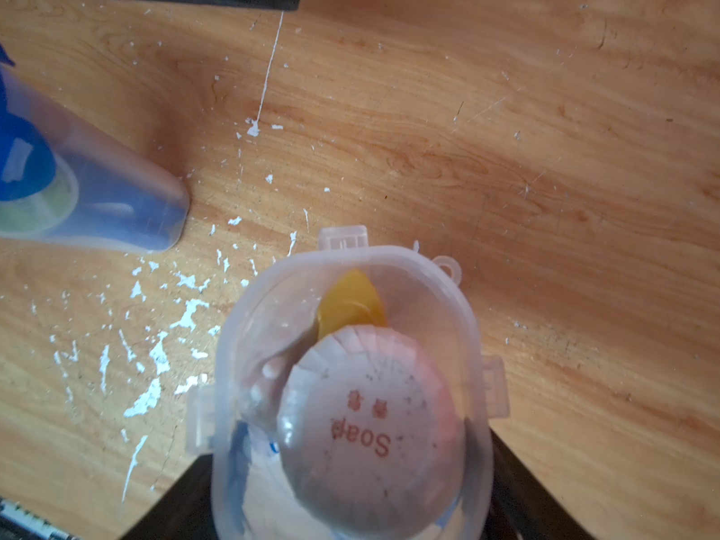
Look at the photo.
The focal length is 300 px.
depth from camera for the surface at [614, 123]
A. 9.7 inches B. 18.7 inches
A
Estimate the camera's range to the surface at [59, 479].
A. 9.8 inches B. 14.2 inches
A
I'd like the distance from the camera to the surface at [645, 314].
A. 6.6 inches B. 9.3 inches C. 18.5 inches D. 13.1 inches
B
